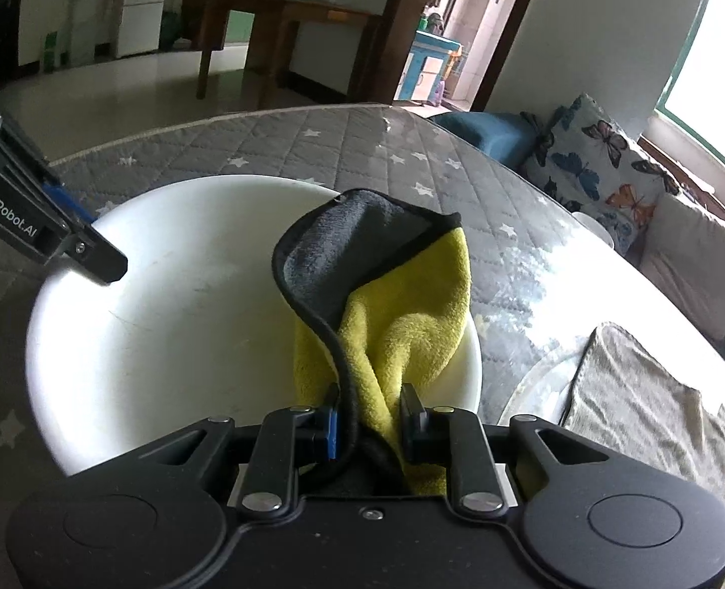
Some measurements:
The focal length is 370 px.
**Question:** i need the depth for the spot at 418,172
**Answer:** 0.46 m.

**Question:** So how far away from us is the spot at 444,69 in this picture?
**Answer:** 2.97 m.

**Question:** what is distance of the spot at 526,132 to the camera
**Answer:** 1.37 m.

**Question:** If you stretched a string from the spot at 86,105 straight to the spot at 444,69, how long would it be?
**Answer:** 3.02 m.

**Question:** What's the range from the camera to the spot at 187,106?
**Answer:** 2.04 m.

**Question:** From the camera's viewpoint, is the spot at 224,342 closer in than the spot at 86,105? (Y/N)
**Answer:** Y.

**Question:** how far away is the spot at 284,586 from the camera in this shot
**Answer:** 0.04 m.

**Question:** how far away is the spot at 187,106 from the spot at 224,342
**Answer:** 2.47 m.

